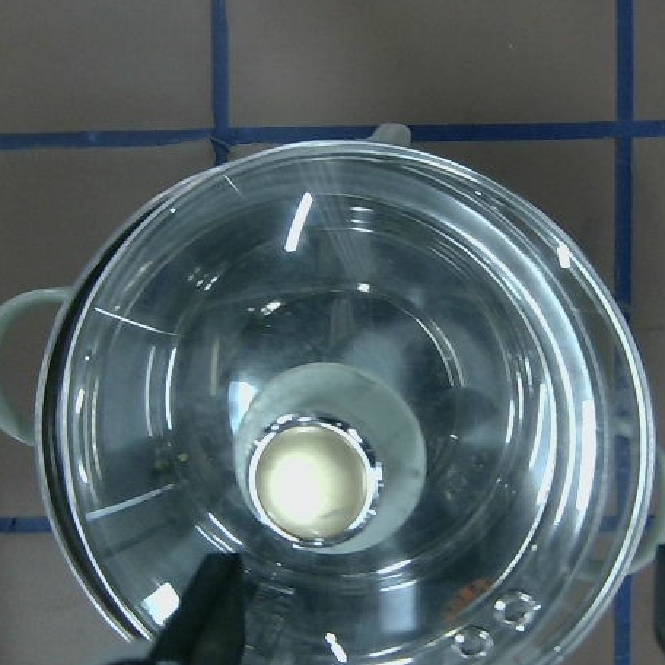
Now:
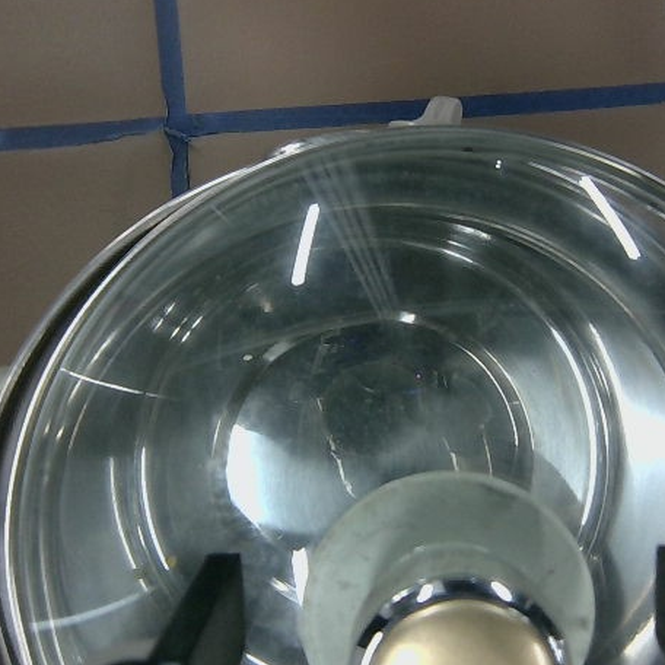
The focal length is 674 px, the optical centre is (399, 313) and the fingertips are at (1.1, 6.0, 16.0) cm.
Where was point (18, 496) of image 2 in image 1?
[74, 365]
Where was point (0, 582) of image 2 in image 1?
[57, 425]
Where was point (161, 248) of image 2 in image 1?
[177, 210]
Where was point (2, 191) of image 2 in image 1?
[91, 177]
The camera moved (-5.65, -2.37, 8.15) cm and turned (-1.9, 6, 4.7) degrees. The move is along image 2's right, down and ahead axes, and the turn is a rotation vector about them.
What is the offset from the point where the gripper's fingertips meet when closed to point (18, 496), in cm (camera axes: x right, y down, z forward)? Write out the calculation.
Match in image 1: (74, 365)
Lens distortion: small
Without the rotation = (74, 365) rotated by (1.9, -6, -4.7) degrees = (-12, 376)
Shift in y = 376 - 496 = -120 px
Pixels from centre = 376 - 313 = 63 px
Depth = (focal length * move down - pixels from centre * move ahead) / shift = (674 * (-2.37) - 63 * 8.15) / (-120) = (-1597.38 - 513.45) / (-120) = -2110.83 / (-120) = 17.6 cm
Right of the camera = (x - centre x) * depth / focal length = (18 - 399) * 17.6 / 674 = -9.9 cm
Down from the camera = (y - centre y) * depth / focal length = (496 - 313) * 17.6 / 674 = 4.8 cm
From the fingertips = (right, down, depth) - fingertips = (-9.9, 4.8, 17.6) - (1.1, 6.0, 16.0) = (-11.0, -1.2, 1.6) cm
Between the fingers? no
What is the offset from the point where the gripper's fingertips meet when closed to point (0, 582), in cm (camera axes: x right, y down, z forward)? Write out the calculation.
Match in image 1: (57, 425)
Lens distortion: small
Without the rotation = (57, 425) rotated by (1.9, -6, -4.7) degrees = (-24, 440)
Shift in y = 440 - 582 = -142 px
Pixels from centre = 440 - 313 = 127 px
Depth = (focal length * move down - pixels from centre * move ahead) / shift = (674 * (-2.37) - 127 * 8.15) / (-142) = (-1597.38 - 1035.05) / (-142) = -2632.43 / (-142) = 18.5 cm
Right of the camera = (x - centre x) * depth / focal length = (0 - 399) * 18.5 / 674 = -11.0 cm
Down from the camera = (y - centre y) * depth / focal length = (582 - 313) * 18.5 / 674 = 7.4 cm
From the fingertips = (right, down, depth) - fingertips = (-11.0, 7.4, 18.5) - (1.1, 6.0, 16.0) = (-12.1, 1.4, 2.5) cm
Between the fingers? no
